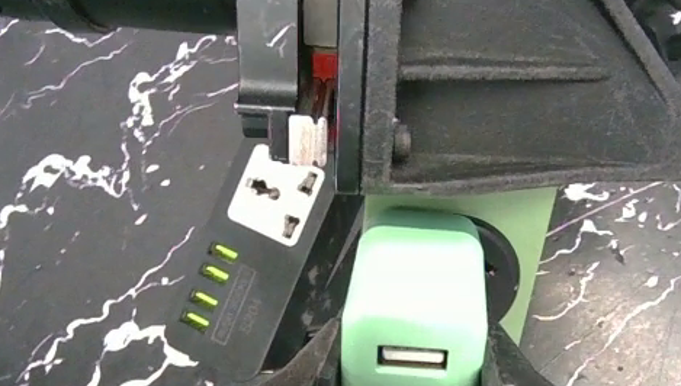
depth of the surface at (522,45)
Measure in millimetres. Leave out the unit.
128
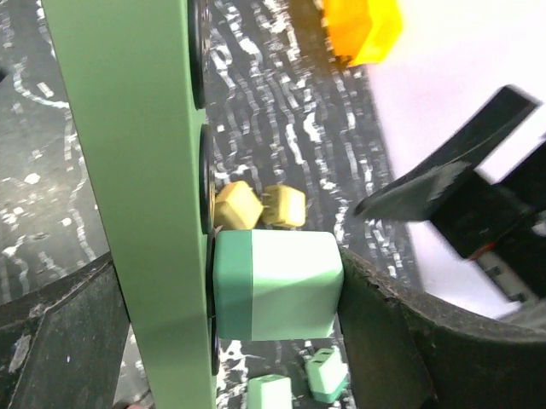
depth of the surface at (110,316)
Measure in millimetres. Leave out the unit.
106
